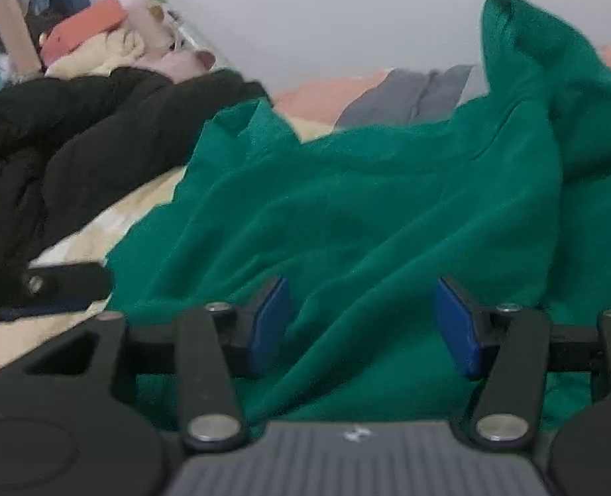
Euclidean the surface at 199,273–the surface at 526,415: 12 in
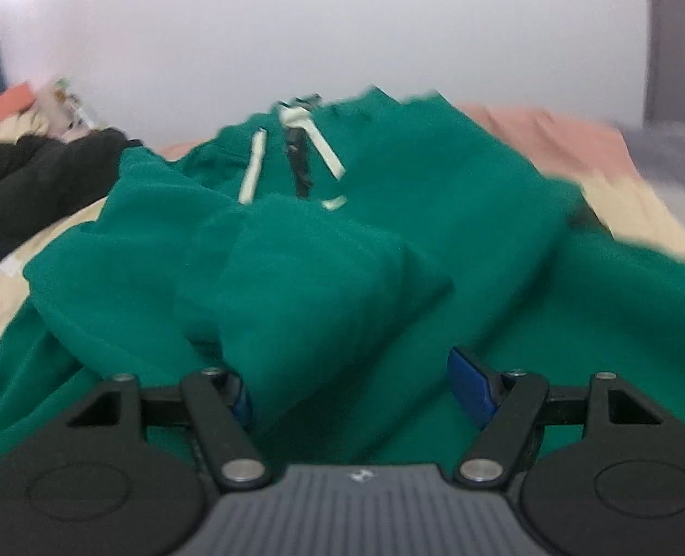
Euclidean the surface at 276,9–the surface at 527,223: 58 in
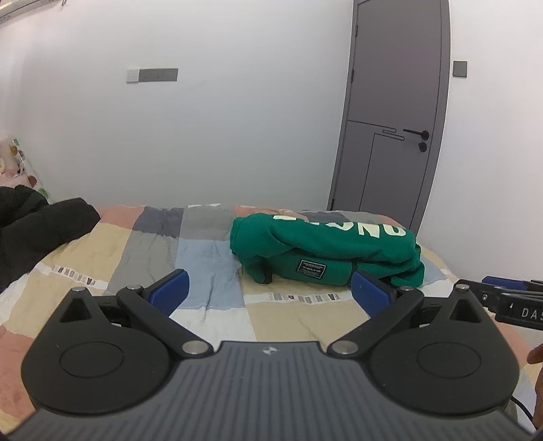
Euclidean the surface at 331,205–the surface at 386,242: 64 in
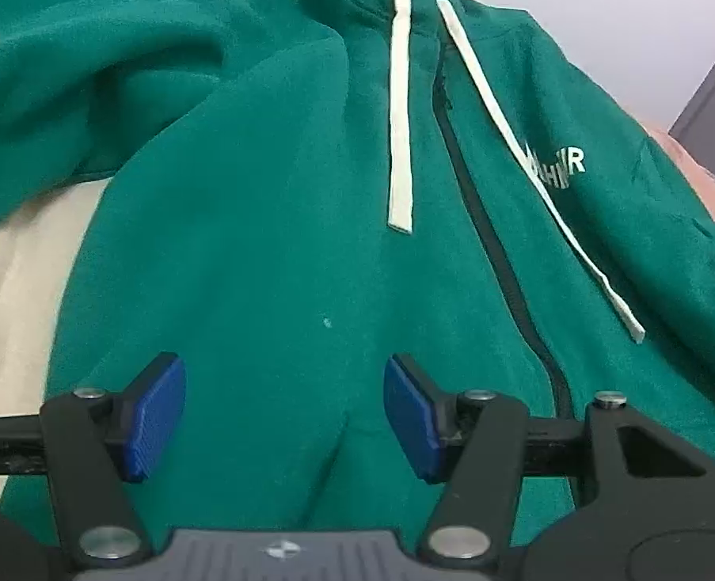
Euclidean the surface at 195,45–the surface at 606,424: 11 in
